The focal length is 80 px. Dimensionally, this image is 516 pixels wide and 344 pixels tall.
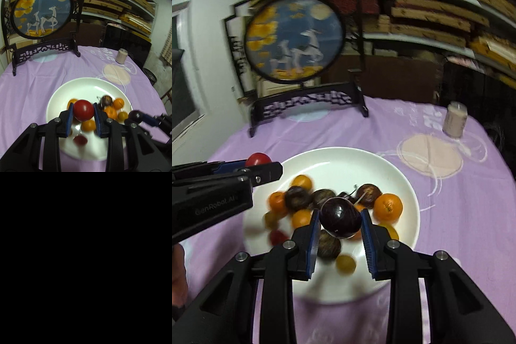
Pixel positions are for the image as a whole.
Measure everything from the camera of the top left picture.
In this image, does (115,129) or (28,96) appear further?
(28,96)

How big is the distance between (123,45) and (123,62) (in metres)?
0.783

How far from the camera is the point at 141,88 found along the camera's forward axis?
34.6 centimetres

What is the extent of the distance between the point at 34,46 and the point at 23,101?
0.277 m

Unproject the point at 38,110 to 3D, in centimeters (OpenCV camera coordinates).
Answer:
(-14.1, 7.5, 20.6)

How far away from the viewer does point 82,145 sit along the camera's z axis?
163mm

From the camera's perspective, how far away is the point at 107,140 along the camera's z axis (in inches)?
7.10

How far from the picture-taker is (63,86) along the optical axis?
0.242m

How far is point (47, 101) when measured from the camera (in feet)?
0.762

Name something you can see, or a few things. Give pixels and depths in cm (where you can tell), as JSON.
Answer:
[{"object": "small can", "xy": [121, 56], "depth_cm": 43.9}, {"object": "round purple-clothed table", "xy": [30, 86], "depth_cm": 24.8}, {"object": "white plate", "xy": [83, 84], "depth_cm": 27.8}, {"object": "fruit", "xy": [135, 115], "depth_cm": 11.8}, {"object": "round painted screen", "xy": [42, 17]}, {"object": "red tomato", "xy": [84, 110], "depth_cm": 10.1}]

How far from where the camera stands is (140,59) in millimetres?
1201

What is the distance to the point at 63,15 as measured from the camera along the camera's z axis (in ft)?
0.905

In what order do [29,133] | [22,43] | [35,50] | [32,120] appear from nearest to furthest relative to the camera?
[29,133]
[32,120]
[35,50]
[22,43]

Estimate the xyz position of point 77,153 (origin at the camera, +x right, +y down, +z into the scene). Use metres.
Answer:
(-0.018, 0.156, 0.137)

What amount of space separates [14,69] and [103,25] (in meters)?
1.179

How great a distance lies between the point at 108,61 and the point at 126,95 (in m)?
0.249

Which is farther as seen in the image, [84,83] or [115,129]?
[84,83]

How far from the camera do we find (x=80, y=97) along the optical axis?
25.9 centimetres
